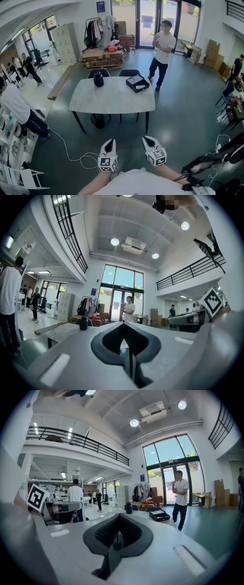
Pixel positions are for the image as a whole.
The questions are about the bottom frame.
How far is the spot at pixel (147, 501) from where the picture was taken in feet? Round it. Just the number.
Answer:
8
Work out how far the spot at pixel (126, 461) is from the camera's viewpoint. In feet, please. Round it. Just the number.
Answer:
13
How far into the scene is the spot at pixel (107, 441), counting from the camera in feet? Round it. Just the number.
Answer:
10
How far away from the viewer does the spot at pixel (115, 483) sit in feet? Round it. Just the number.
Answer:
18
